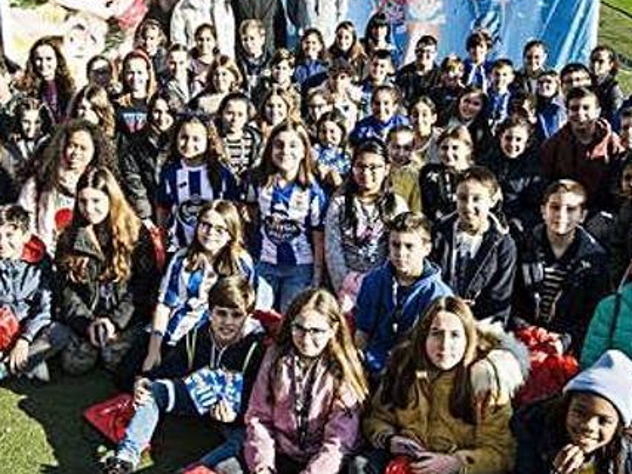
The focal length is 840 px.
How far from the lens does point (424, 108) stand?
626cm

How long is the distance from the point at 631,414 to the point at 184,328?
2.36 metres

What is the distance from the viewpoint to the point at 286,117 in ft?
19.2

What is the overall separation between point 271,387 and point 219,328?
1.55 feet

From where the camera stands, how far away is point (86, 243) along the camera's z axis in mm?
4924

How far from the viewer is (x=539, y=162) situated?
599 cm

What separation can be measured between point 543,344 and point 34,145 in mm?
4026

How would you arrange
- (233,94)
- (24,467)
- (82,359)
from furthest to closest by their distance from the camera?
1. (233,94)
2. (82,359)
3. (24,467)

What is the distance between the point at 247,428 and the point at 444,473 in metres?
0.91

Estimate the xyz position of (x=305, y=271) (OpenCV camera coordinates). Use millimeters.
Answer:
(-69, 222, 5330)

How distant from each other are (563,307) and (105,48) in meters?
6.69

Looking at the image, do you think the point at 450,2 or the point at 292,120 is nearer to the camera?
the point at 292,120

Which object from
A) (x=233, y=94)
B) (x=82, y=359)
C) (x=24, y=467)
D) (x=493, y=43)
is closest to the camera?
(x=24, y=467)

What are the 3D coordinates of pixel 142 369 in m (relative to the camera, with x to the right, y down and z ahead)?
(-0.96, 0.74, 4.61)

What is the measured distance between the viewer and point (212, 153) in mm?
5650

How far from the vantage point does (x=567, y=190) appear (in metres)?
4.46

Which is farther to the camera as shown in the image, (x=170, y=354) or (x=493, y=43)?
(x=493, y=43)

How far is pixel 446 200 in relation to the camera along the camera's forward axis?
216 inches

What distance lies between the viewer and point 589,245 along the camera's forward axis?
4564 millimetres

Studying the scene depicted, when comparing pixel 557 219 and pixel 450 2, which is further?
pixel 450 2

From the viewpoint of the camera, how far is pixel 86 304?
16.4 ft

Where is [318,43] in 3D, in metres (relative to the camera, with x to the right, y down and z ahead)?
(0.02, -1.84, 8.05)

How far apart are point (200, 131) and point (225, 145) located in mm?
503
